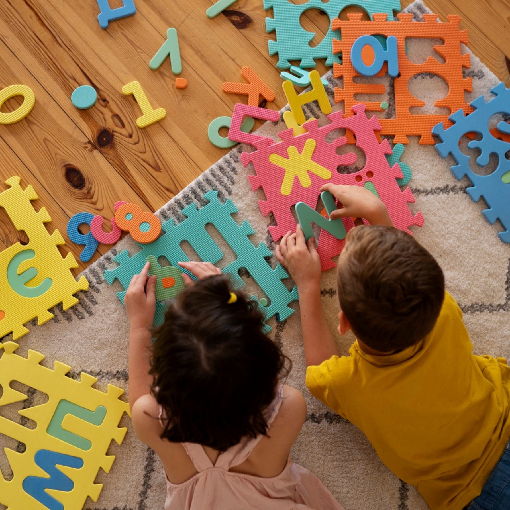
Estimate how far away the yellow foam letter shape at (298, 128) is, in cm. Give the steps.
Endpoints: (284, 111), (314, 120)
Physical size ≈ 7.2 cm
Size in the image = sqrt((314 - 284)^2 + (120 - 111)^2) = 31 px
Focal length ≈ 470 px
Depth = focal length * physical size / size in the image = 470 * 7.2 / 31 = 109.2 cm
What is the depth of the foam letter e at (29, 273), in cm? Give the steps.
Endpoints: (15, 254), (40, 296)
Physical size ≈ 10.5 cm
Size in the image = sqrt((40 - 15)^2 + (296 - 254)^2) = 49 px
Depth = focal length * physical size / size in the image = 470 * 10.5 / 49 = 100.7 cm
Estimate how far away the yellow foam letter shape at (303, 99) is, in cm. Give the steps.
Endpoints: (286, 80), (302, 124)
Physical size ≈ 10.9 cm
Size in the image = sqrt((302 - 286)^2 + (124 - 80)^2) = 47 px
Depth = focal length * physical size / size in the image = 470 * 10.9 / 47 = 109.0 cm
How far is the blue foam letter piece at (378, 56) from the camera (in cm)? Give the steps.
Endpoints: (350, 56), (397, 56)
Physical size ≈ 11.3 cm
Size in the image = 397 - 350 = 47 px
Depth = focal length * physical size / size in the image = 470 * 11.3 / 47 = 113.0 cm
